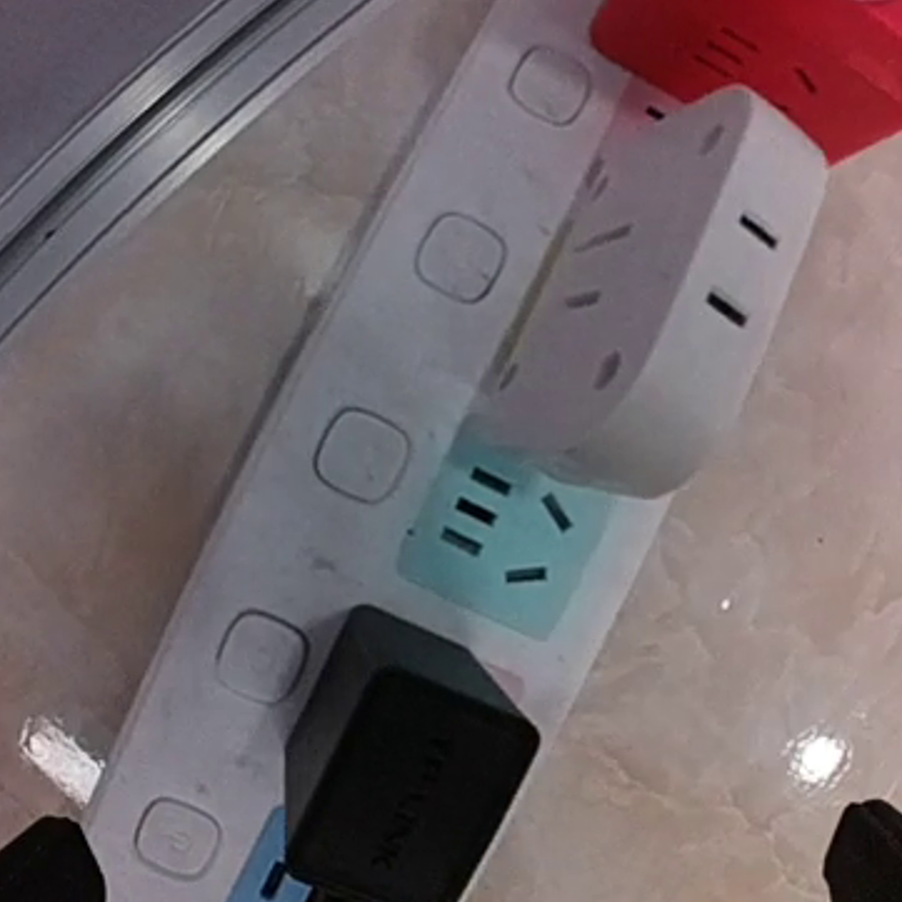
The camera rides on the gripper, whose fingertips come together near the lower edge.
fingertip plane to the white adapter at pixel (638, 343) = 2 inches
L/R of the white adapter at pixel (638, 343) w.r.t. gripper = right
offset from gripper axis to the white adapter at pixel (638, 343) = right 1 inch, up 2 inches
